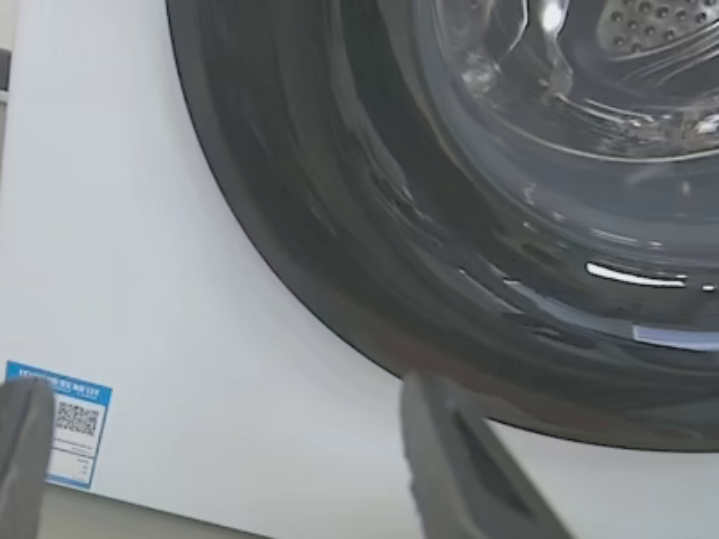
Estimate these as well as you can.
Find the distance between the spot at (99,391) and the camera.
Answer: 21.0 inches
Find the distance between the spot at (544,432) and the camera.
Answer: 19.9 inches
Find the distance between the spot at (20,323) and the camera.
Answer: 19.7 inches
Find the distance between the spot at (574,455) and the camera.
Answer: 21.7 inches
Find the distance between the spot at (696,384) and the camera.
Answer: 19.0 inches
Find the distance between the spot at (94,248) and the camera.
Answer: 18.4 inches
Find the real distance, not the image one, between the spot at (696,384) and the spot at (574,455).
Answer: 3.9 inches
